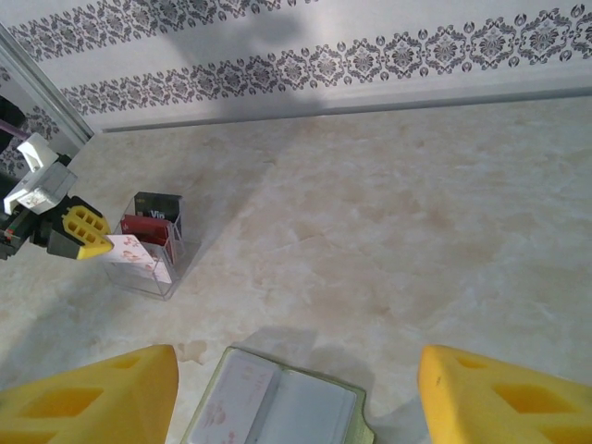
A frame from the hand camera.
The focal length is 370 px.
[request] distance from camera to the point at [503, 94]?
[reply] I'd estimate 21.2 in.
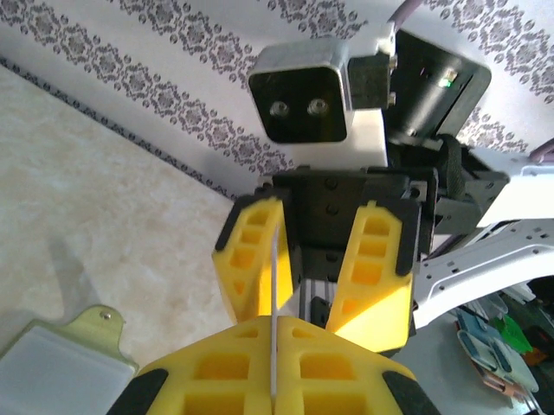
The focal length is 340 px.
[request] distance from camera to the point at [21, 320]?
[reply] I'd estimate 11.9 in.
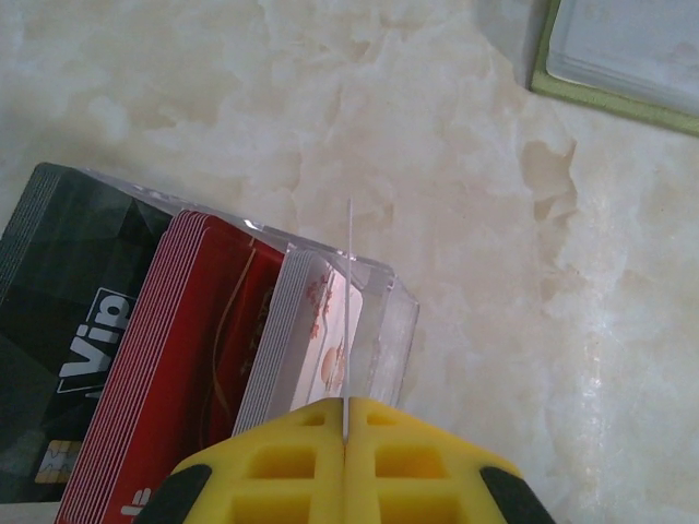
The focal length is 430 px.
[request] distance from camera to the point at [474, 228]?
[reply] I'd estimate 7.5 in.
